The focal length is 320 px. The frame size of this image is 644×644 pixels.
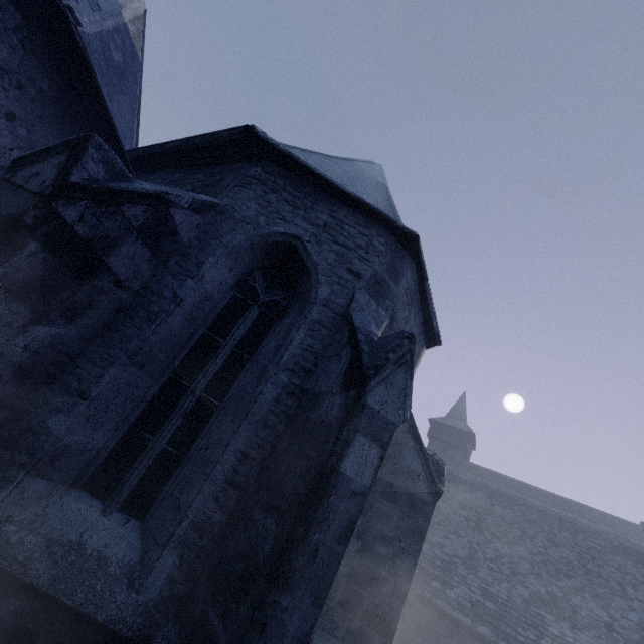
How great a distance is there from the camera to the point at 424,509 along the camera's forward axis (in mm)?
5234

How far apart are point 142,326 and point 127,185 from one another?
1.41 m

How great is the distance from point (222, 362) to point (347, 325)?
161 cm

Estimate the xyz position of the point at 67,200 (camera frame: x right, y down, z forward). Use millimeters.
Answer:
(-2053, -980, 2602)

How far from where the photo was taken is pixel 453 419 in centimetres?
3278

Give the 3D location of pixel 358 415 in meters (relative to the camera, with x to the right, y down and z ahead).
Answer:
(0.32, 0.80, 2.78)

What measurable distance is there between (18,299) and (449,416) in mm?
35729

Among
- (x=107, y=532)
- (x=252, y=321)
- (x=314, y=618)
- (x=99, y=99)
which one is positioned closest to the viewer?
(x=314, y=618)

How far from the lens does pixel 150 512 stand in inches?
128

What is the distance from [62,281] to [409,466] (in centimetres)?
543

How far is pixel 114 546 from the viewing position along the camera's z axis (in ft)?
9.54

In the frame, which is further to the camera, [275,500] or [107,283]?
[107,283]

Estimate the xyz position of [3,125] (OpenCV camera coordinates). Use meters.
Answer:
(-4.66, -2.88, 4.71)

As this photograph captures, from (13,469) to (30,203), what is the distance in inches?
88.5

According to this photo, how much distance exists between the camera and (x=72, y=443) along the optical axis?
306cm

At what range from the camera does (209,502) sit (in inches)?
119

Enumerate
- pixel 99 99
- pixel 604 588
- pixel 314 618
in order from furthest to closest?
pixel 604 588 → pixel 99 99 → pixel 314 618

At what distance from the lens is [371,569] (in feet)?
15.9

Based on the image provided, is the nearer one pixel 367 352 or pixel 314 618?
pixel 314 618

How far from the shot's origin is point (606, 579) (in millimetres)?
12883

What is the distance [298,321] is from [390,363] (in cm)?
143

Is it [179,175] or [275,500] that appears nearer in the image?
[275,500]

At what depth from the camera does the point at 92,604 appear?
2.54 meters
